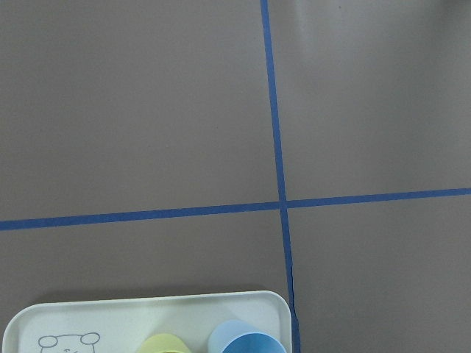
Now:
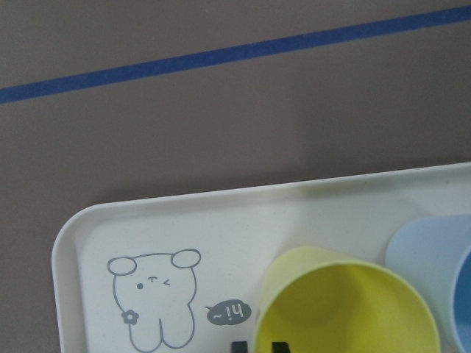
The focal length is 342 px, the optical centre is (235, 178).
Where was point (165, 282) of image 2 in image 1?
[75, 352]
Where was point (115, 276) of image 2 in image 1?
[43, 347]
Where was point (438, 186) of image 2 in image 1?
[243, 301]
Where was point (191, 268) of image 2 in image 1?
[92, 344]
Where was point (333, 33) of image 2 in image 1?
[196, 209]
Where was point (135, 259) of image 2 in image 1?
[57, 337]
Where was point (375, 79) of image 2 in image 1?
[216, 237]
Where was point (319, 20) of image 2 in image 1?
[189, 201]
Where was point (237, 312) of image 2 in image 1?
out of view
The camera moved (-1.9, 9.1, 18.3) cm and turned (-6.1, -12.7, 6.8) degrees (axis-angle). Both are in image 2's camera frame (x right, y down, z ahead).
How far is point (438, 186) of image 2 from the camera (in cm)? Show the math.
Same point in image 1: (243, 301)
Lens distortion: small
With the camera's turn undone = (243, 301) rotated by (6.1, 12.7, -6.8) degrees = (332, 258)
Parallax in x = 332 − 438 = -106 px
Pixels from centre = 332 − 235 = 97 px
Depth = (focal length × move right − pixels from centre × move ahead) / parallax = (342 × (-1.9) − 97 × 18.3) / (-106) = (-649.8 − 1775.1) / (-106) = -2424.9 / (-106) = 22.9 cm
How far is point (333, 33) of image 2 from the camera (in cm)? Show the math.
Same point in image 1: (196, 209)
Lens distortion: small
With the camera's turn undone = (196, 209) rotated by (6.1, 12.7, -6.8) degrees = (274, 172)
Parallax in y = 172 − 33 = 139 px
Pixels from centre = 172 − 178 = -6 px
Depth = (focal length × move down − pixels from centre × move ahead) / parallax = (342 × 9.1 − (-6) × 18.3) / 139 = (3112.2 − (-109.8)) / 139 = 3222 / 139 = 23.2 cm
